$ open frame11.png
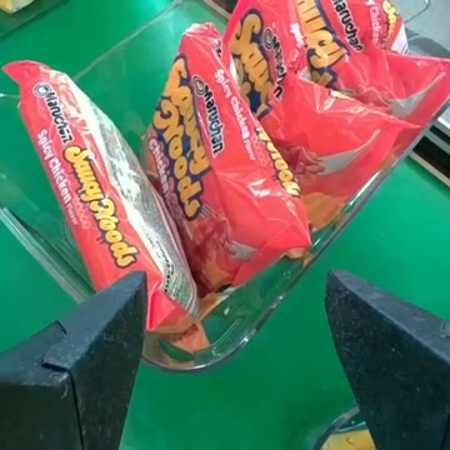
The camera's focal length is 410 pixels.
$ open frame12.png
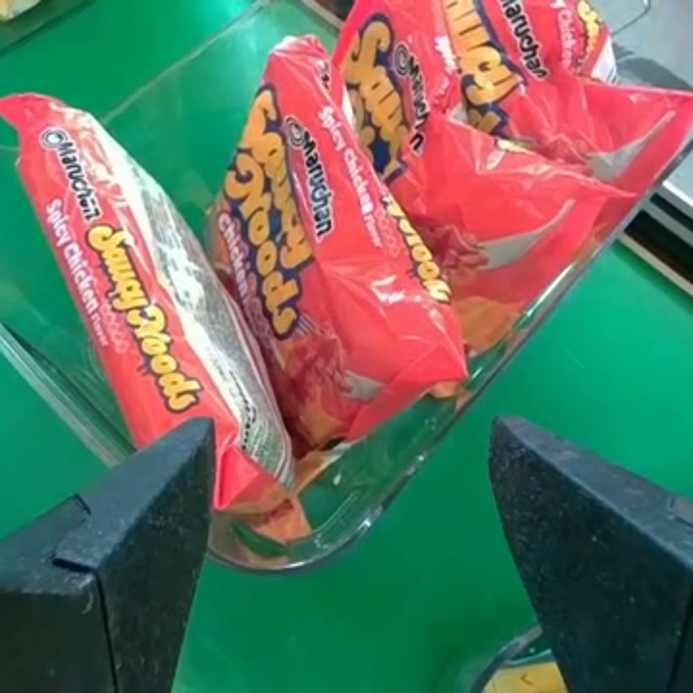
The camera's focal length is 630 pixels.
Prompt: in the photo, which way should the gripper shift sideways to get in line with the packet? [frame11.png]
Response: left

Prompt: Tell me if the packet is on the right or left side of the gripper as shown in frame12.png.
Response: left

